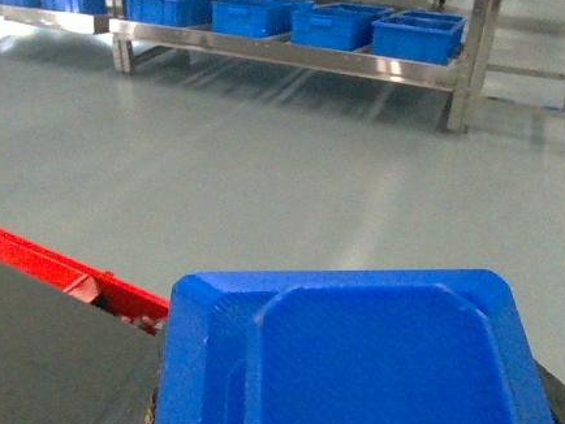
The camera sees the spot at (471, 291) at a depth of three inches.
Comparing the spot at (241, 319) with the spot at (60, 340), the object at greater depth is the spot at (60, 340).
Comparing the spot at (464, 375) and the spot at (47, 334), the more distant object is the spot at (47, 334).
